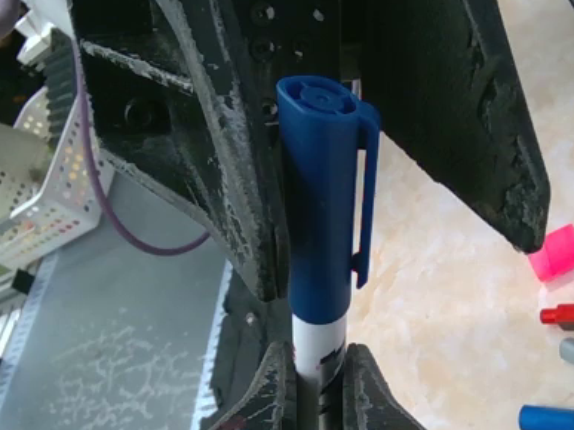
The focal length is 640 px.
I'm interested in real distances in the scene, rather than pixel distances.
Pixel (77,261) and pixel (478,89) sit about 76.2 cm from each other.
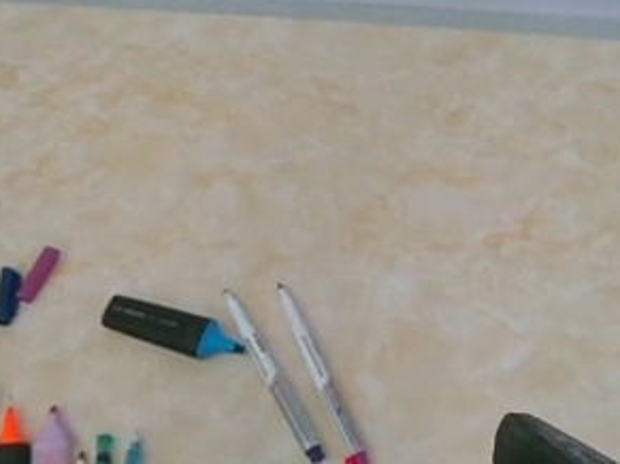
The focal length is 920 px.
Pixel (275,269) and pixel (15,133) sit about 24.6 cm from each other.
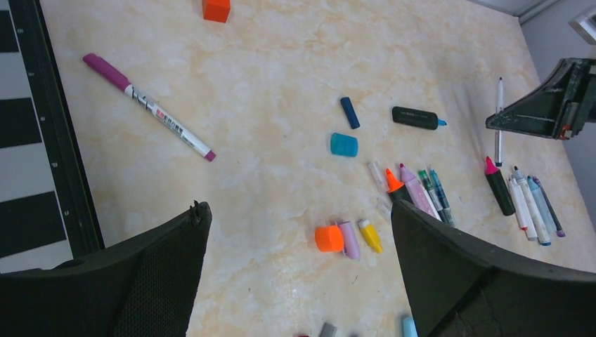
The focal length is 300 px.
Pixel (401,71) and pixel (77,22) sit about 40.7 cm from each other.
